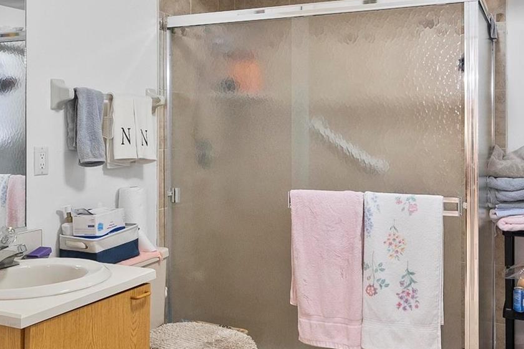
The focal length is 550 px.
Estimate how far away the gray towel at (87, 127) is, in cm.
235.6
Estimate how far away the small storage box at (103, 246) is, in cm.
232.8
